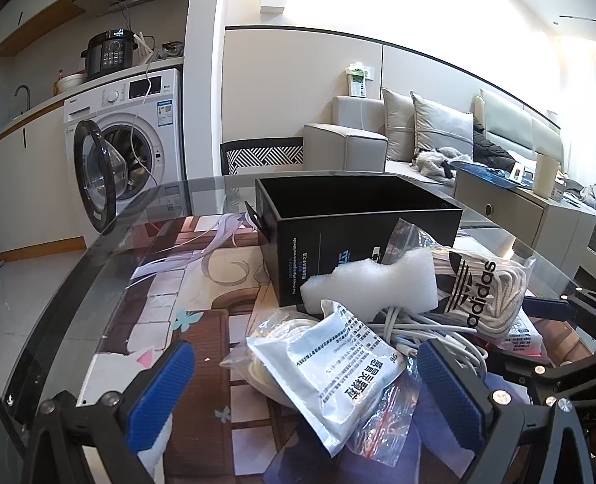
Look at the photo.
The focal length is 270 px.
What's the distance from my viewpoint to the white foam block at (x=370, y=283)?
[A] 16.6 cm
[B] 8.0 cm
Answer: [A] 16.6 cm
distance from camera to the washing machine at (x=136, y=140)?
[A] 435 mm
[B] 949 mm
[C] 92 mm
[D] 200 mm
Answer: [B] 949 mm
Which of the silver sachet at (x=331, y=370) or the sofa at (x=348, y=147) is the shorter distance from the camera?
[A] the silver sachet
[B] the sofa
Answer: [A] the silver sachet
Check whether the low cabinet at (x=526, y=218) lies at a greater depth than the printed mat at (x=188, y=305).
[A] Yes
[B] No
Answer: [A] Yes
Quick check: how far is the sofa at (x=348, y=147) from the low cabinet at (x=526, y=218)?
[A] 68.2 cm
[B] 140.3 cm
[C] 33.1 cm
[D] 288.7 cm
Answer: [A] 68.2 cm
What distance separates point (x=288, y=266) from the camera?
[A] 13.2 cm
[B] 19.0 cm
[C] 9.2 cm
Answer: [B] 19.0 cm
